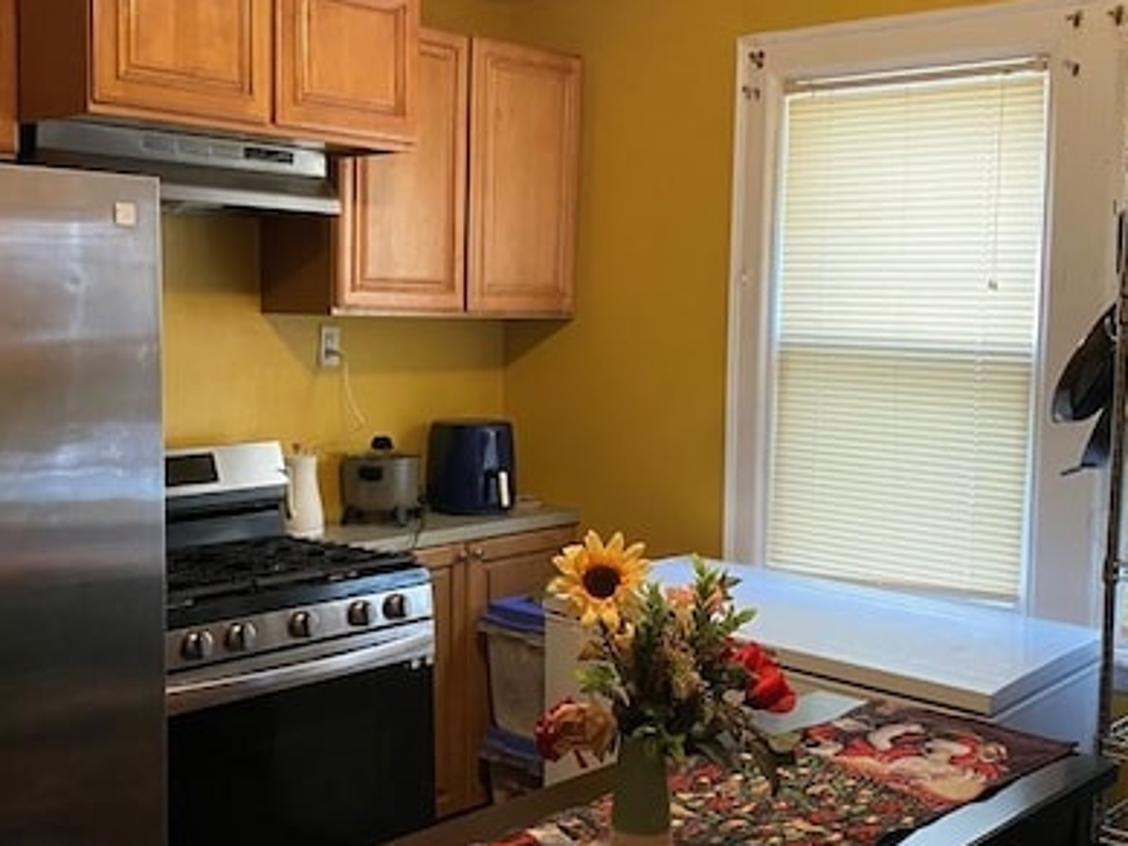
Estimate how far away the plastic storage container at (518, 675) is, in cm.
363.7
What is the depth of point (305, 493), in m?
3.60
